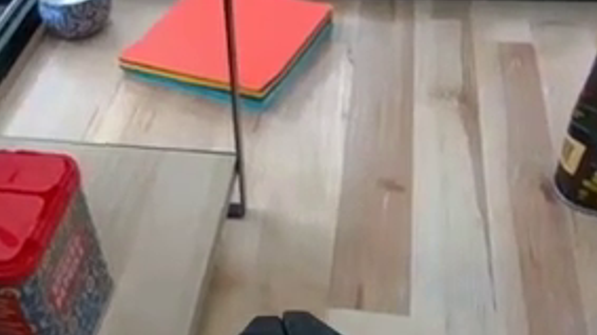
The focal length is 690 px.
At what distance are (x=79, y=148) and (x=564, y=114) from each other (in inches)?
12.69

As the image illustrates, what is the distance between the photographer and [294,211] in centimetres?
42.3

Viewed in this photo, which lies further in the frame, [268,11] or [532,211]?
[268,11]

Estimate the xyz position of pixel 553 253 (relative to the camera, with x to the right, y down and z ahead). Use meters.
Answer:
(0.141, 0.049, 0.400)

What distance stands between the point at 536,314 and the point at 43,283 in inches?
9.97

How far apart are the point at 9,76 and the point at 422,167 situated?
33.0cm

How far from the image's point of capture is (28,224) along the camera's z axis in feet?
0.80

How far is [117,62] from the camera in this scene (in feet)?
1.79

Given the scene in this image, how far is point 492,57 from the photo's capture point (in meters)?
0.54

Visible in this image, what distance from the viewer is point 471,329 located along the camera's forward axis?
0.36 meters

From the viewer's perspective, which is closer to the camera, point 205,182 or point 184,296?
point 184,296

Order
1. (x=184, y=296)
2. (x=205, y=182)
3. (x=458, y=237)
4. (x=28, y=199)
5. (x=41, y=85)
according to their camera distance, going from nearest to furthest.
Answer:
(x=28, y=199)
(x=184, y=296)
(x=205, y=182)
(x=458, y=237)
(x=41, y=85)

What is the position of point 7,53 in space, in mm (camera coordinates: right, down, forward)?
(-237, -93, 539)

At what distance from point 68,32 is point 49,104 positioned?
0.09 metres

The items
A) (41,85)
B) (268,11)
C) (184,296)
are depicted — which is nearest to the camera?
(184,296)

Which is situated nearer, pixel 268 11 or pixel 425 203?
pixel 425 203

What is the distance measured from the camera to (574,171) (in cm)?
42.0

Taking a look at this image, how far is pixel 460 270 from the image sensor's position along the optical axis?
0.39 m

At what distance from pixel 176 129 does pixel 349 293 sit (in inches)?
7.17

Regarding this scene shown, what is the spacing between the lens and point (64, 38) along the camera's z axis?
574 mm

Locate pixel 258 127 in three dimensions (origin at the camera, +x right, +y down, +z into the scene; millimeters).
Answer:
(-29, -27, 482)

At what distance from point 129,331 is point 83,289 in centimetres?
3.2

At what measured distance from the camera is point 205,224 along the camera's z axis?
355 mm
